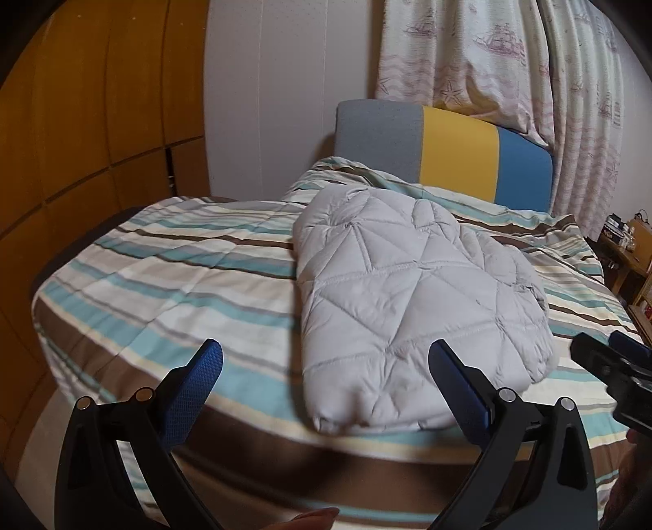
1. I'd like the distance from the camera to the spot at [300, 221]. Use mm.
387 mm, roughly.
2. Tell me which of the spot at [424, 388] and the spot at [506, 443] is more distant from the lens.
The spot at [424, 388] is more distant.
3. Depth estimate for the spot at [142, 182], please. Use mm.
Around 975 mm.
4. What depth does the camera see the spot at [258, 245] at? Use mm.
About 451 mm from the camera.
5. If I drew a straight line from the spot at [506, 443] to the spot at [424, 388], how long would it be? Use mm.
~123 mm
